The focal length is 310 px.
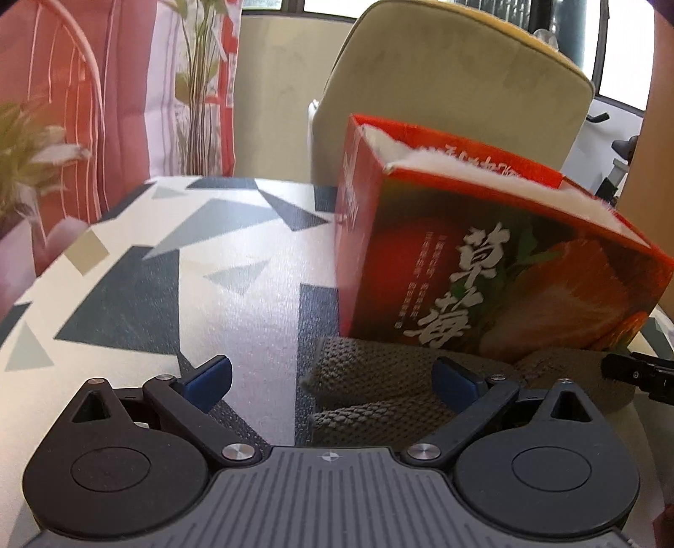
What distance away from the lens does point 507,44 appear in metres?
0.27

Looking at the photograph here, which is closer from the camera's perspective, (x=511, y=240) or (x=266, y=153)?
(x=511, y=240)

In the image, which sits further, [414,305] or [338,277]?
[338,277]

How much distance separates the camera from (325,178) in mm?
545

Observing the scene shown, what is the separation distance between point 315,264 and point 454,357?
16.1cm

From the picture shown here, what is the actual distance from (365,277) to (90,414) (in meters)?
0.14

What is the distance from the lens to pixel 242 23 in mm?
1070

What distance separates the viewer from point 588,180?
98.1cm

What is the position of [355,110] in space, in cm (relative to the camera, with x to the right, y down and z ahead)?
(3.5, -25.3, 40.6)

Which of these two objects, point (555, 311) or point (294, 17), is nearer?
point (555, 311)

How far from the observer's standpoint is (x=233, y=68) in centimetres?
63.2

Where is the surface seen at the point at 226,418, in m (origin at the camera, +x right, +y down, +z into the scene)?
(-0.059, 0.075, 0.159)

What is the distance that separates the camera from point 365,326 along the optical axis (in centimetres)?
18.3

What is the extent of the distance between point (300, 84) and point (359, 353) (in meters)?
1.52

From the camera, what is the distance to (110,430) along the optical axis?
57 mm

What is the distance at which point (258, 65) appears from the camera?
47.79 inches

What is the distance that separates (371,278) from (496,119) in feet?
1.25

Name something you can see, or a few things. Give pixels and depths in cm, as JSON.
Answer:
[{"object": "table", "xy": [169, 274], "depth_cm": 25.1}, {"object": "red strawberry-print box", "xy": [485, 274], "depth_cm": 15.9}, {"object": "olive knitted cloth", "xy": [379, 380], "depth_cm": 15.8}]
